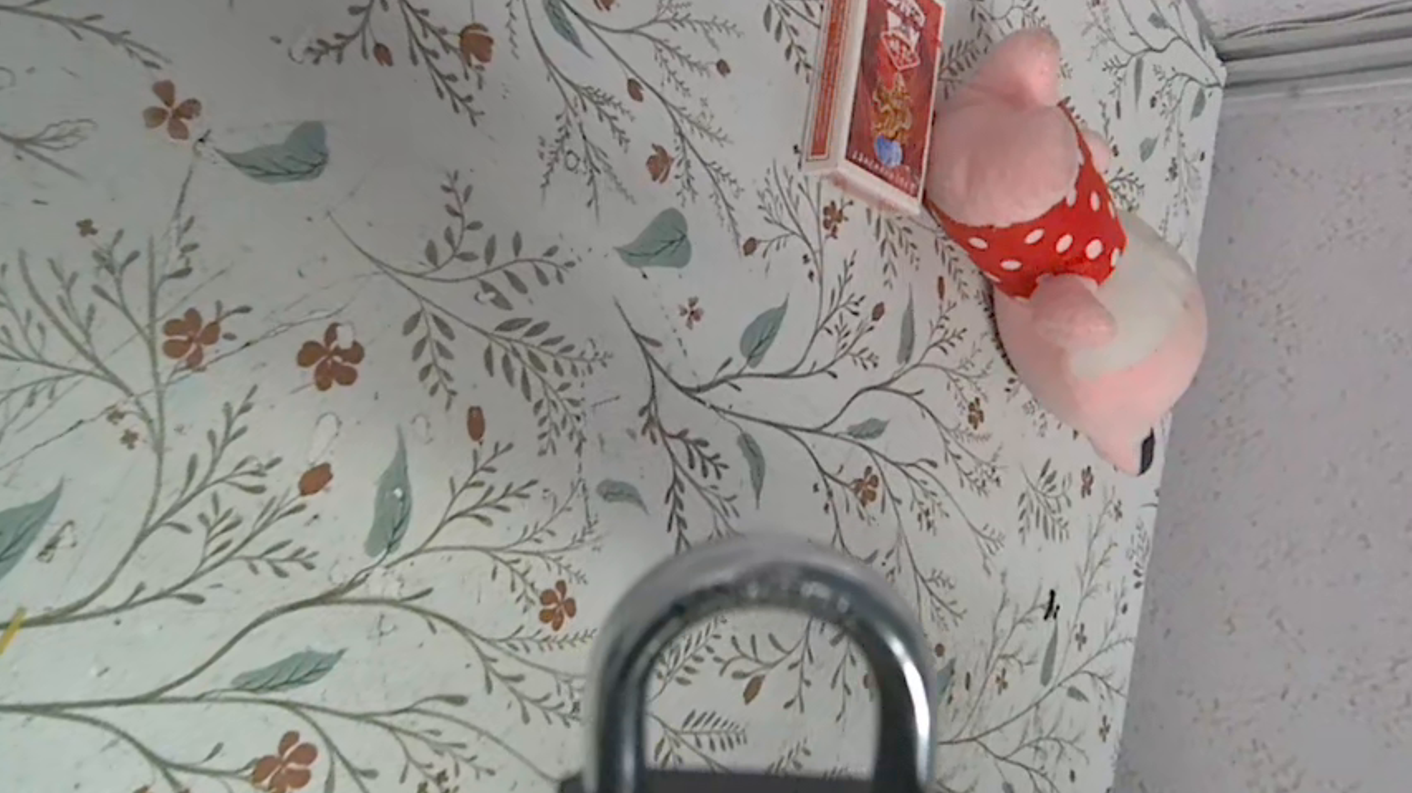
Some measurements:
### To get the lock seen at <750, 578> sliding toward the plush seen at <1045, 235>, which side of it do I hit, right or left, camera view?
A: right
B: left
B

### A vertical line sweeps across the photo from right to left. Which does it reach last, the plush seen at <1045, 235> or the lock seen at <750, 578>?
A: the lock
B: the plush
A

### Moving your eyes upward from the bottom of the picture, which do you hit first: the lock seen at <750, 578> or the plush seen at <1045, 235>?
A: the plush
B: the lock
B

### Is it correct to say that the lock seen at <750, 578> sits nearer to the camera than the plush seen at <1045, 235>?
A: no
B: yes
B

